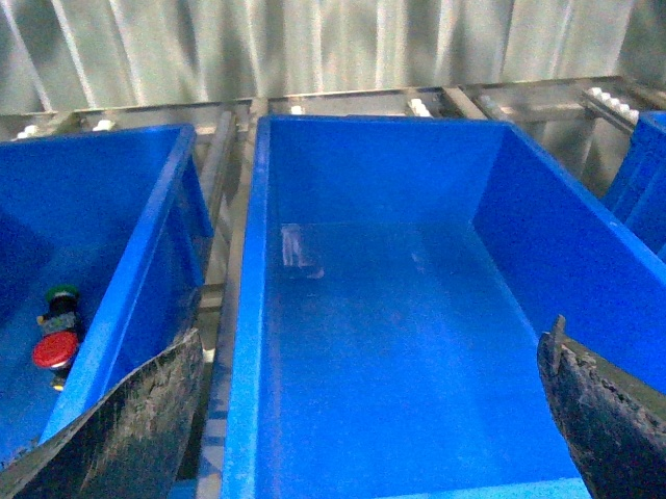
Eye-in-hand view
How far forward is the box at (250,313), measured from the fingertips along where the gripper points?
~15 centimeters

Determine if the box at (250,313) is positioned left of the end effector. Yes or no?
yes

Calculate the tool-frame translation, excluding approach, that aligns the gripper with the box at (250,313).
7 centimeters left / 11 centimeters down

